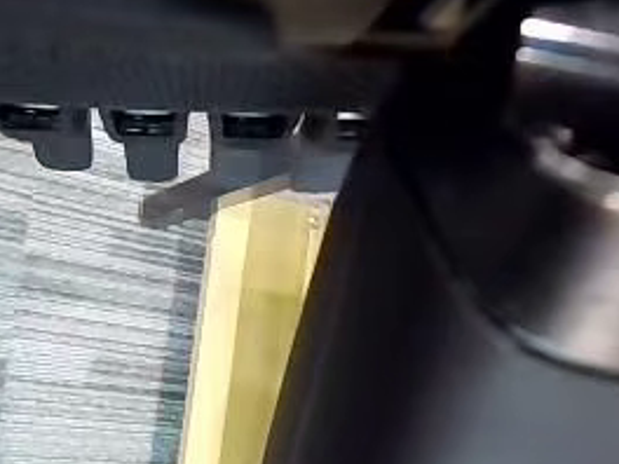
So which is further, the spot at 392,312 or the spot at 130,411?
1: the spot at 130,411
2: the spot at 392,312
1
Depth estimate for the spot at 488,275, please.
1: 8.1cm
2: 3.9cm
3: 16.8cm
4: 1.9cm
2
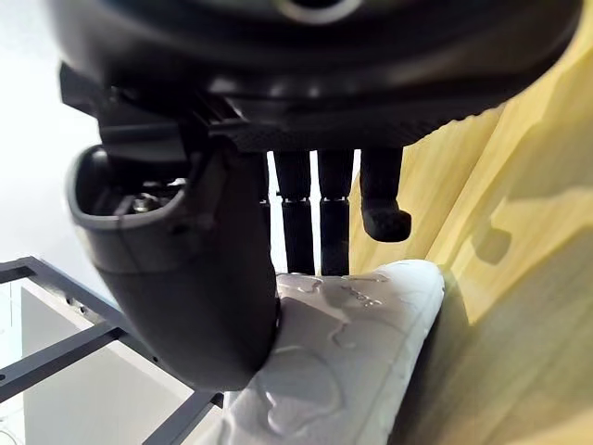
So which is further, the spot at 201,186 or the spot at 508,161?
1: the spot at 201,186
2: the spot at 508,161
2
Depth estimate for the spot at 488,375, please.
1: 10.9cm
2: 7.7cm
2
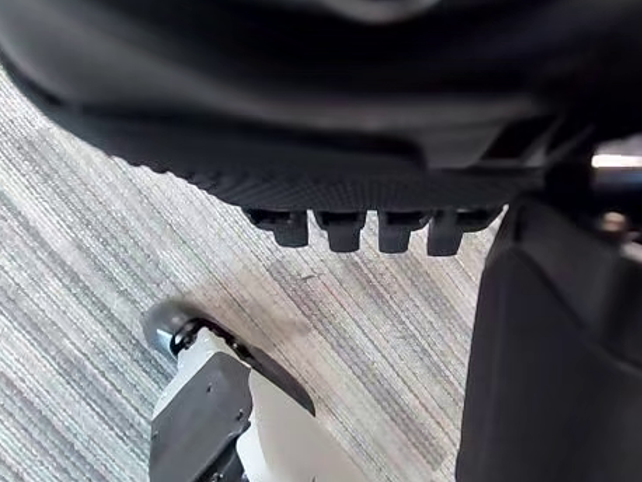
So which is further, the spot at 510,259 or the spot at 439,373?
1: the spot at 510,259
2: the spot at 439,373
2
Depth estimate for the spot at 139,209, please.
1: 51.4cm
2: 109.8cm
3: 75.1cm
1
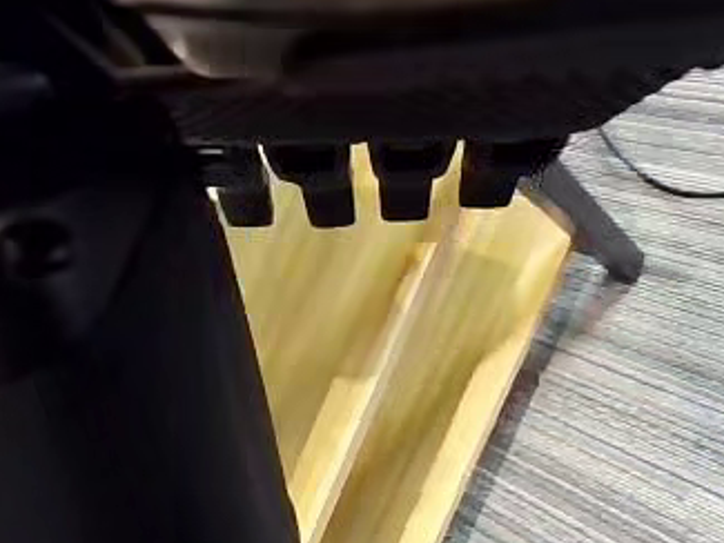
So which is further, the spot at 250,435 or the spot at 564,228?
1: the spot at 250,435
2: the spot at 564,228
2
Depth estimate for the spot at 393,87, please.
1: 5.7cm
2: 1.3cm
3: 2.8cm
1
